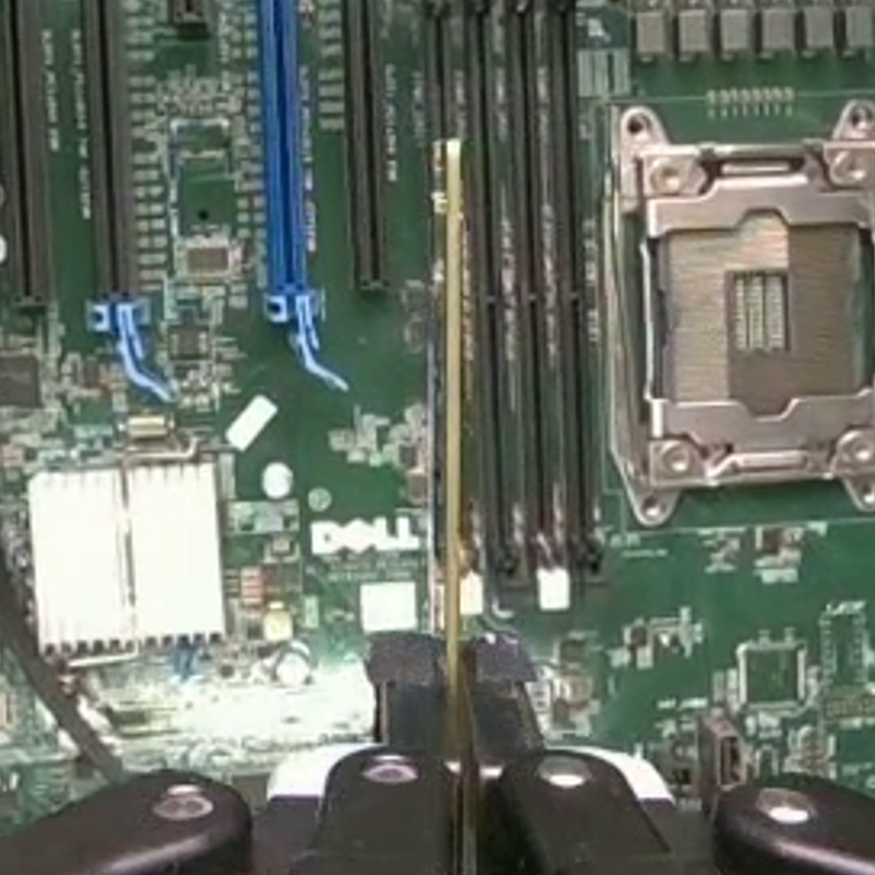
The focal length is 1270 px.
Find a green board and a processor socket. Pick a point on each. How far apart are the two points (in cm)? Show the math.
Green board: pixel (809, 616), depth ≈ 31.9 cm
Processor socket: pixel (751, 255), depth ≈ 31.1 cm
Difference in the image plane ≈ 9.3 cm
Depth difference = 31.9 − 31.1 = 0.8 cm
Distance = √(difference in the image plane² + depth difference²) = √(9.3² + 0.8²) = 9.3 cm
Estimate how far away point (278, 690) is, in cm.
31.1
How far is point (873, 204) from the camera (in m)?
0.31
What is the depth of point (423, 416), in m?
0.31
